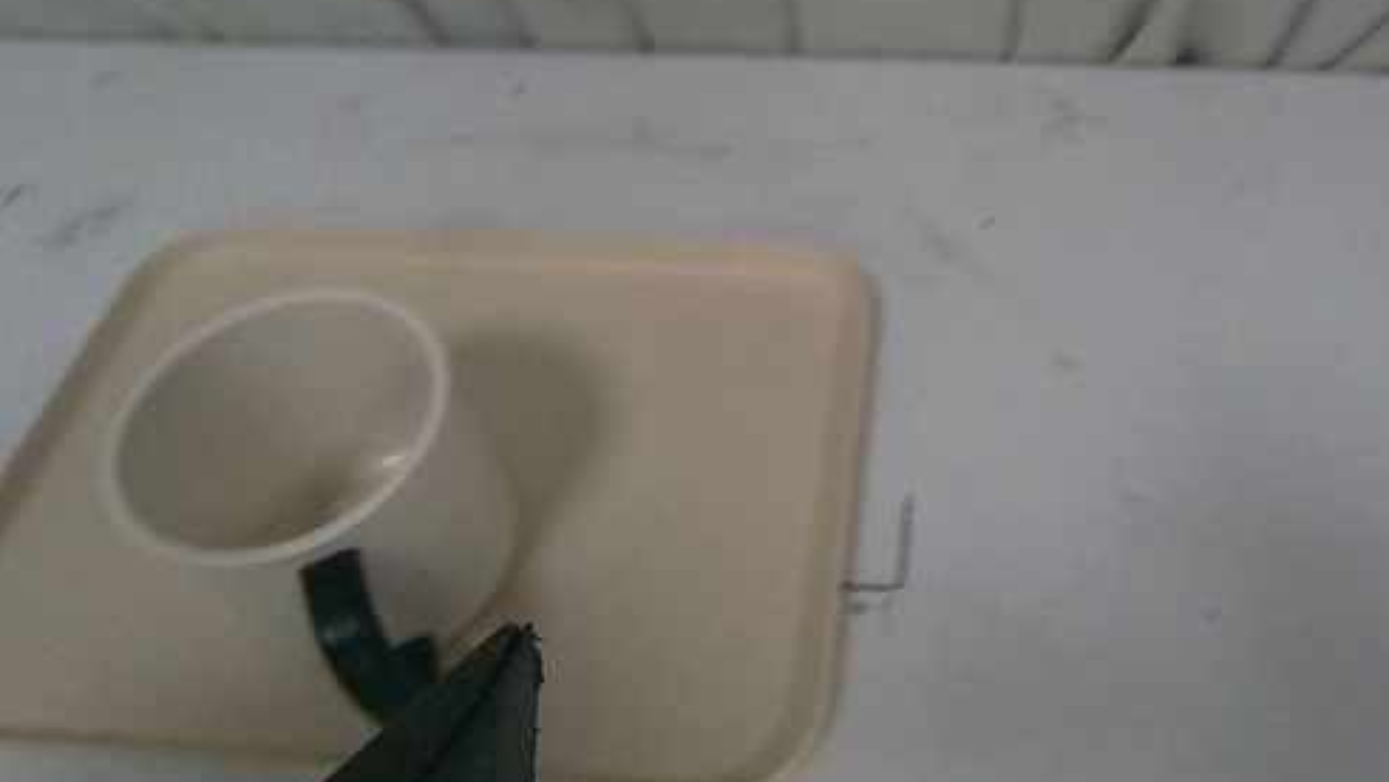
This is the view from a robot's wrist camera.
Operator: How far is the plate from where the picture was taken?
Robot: 39.4 cm.
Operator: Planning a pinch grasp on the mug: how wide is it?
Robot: I'd estimate 11.8 cm.
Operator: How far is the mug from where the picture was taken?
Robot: Close to 39.8 cm.
